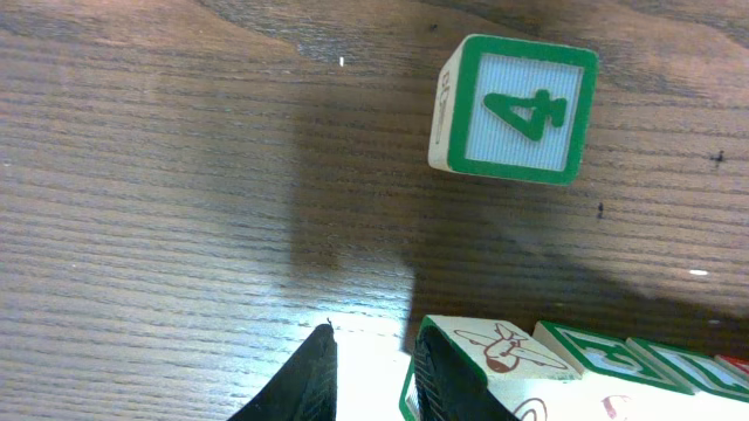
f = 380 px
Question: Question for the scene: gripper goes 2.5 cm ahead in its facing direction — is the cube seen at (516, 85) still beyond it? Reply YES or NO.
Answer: NO

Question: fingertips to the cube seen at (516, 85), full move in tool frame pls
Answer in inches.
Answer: Measured from the fingertips in the tool frame, the cube seen at (516, 85) lies 1.2 in to the right, 2.4 in up and 0.6 in forward.

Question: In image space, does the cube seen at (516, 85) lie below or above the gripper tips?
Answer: The cube seen at (516, 85) appears above the gripper tips in the picture.

